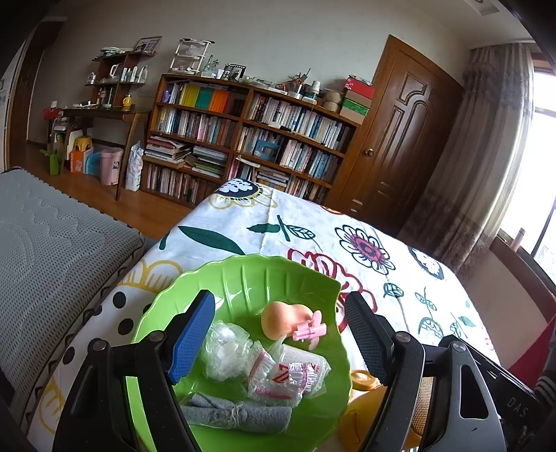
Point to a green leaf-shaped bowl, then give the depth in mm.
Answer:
(250, 278), 233 mm

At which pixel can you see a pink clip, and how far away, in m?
(311, 330), 0.189 m

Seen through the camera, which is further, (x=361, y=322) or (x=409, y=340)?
(x=361, y=322)

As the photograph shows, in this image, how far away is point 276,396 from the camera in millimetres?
123

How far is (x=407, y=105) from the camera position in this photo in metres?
1.320

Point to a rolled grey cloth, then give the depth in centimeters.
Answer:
[236,414], 10.4 centimeters

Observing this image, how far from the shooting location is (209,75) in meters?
1.217

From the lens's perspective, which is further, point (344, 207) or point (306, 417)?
point (344, 207)

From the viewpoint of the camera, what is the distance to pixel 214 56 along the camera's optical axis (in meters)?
1.229

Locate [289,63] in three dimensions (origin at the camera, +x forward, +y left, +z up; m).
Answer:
(1.251, -0.082, 1.324)

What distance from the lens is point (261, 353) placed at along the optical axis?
0.136 m

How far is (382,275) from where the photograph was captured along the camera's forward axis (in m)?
0.370

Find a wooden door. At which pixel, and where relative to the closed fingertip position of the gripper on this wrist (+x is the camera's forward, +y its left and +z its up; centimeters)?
(400, 139), offset (135.4, -104.1, 85.7)

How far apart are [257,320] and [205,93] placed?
1717mm

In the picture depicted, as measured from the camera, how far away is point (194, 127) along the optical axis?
143.9 cm

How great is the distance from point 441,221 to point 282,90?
1.546 m

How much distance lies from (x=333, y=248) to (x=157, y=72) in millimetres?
2136

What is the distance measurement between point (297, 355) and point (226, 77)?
69.14 inches

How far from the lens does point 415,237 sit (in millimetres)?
1518

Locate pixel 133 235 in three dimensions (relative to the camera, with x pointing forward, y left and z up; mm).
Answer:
(662, 537, 0)

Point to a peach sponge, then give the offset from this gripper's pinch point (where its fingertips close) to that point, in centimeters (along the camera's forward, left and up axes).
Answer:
(283, 322), offset (5.1, -0.5, -4.3)

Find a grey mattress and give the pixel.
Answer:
(52, 250)

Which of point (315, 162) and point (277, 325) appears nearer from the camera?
point (277, 325)
